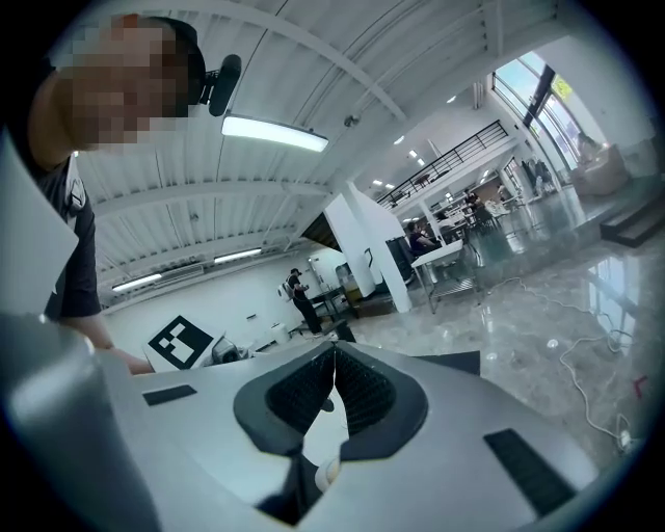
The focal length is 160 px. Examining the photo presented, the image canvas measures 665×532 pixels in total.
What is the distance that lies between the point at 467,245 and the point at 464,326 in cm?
203.9

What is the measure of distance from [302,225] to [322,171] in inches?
61.23

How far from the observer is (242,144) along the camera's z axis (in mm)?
1385

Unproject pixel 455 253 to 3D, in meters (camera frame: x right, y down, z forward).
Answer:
(1.469, -0.135, 1.625)

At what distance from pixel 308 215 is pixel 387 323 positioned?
9.319ft

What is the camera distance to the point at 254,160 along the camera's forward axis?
1684 mm

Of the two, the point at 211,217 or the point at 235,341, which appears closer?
the point at 211,217

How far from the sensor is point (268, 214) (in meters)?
3.09

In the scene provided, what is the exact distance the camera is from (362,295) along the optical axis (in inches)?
132.79

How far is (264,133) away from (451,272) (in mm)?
3240

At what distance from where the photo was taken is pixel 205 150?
1.17m

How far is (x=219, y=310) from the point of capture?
359.0cm

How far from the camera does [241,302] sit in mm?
3971

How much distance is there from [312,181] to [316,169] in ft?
0.99

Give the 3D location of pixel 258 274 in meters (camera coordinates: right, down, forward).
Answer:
(-2.272, 0.320, 4.430)

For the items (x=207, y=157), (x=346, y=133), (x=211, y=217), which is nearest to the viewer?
(x=207, y=157)

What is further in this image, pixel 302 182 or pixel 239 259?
pixel 239 259

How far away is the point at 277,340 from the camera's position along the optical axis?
3.92 meters

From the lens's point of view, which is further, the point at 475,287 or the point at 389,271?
the point at 389,271

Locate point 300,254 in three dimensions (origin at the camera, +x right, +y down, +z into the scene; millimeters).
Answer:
(-1136, -345, 5273)

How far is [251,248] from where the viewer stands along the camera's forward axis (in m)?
3.62

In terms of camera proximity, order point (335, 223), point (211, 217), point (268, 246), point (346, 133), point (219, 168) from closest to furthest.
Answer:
point (219, 168) < point (346, 133) < point (211, 217) < point (335, 223) < point (268, 246)

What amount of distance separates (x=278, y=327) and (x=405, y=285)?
335.4 cm
